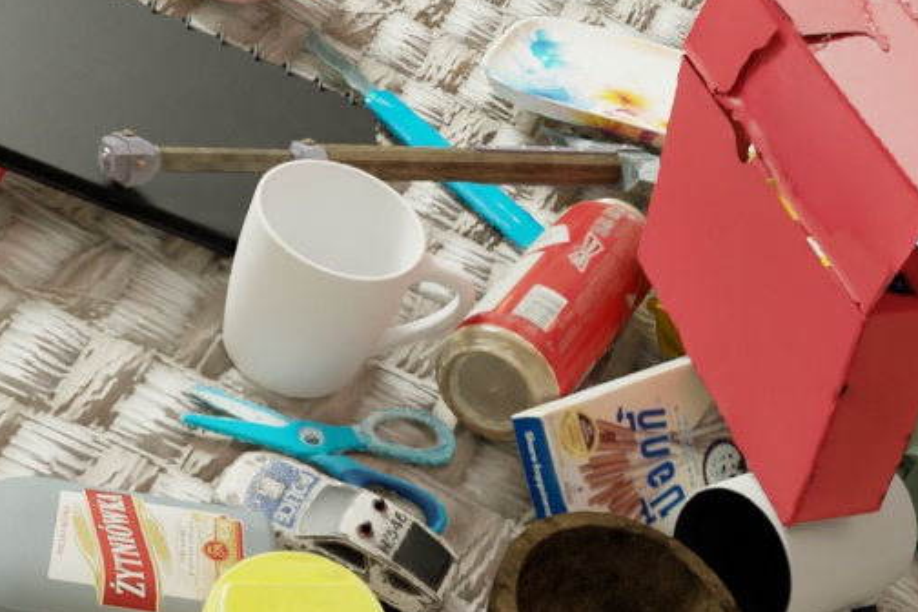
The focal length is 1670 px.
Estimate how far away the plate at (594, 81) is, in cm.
105.6
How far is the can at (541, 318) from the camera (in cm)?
87.9
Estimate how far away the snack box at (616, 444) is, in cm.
83.6
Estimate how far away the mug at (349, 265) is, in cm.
80.3
